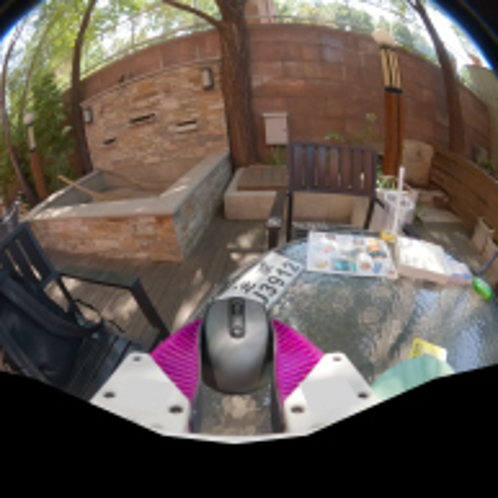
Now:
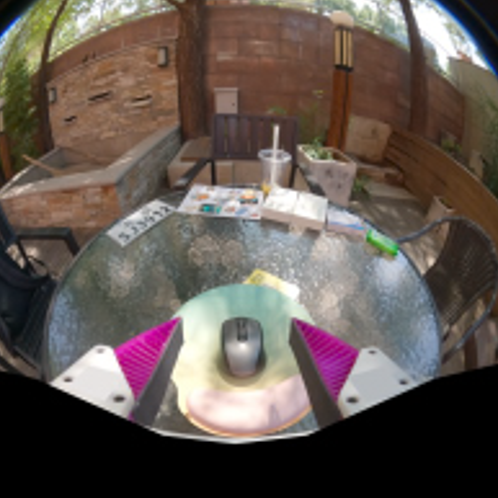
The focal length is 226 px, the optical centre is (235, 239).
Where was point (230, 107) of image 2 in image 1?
[281, 133]
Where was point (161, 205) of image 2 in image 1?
[281, 259]
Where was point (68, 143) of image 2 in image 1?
[108, 166]
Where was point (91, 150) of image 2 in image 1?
[134, 175]
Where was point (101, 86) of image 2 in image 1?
[142, 108]
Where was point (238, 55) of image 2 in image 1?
[283, 77]
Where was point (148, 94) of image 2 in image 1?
[194, 117]
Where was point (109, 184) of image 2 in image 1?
[165, 215]
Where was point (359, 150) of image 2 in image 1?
[407, 174]
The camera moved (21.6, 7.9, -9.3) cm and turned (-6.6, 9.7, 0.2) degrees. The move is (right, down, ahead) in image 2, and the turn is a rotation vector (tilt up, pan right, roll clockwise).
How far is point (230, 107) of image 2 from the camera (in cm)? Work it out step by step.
Same point in image 1: (281, 133)
Lens distortion: too large to triangulate
Estimated depth ≈ 278.0 cm
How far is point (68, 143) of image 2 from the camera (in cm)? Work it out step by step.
Same point in image 1: (108, 166)
Lens distortion: too large to triangulate
Estimated depth ≈ 293.4 cm
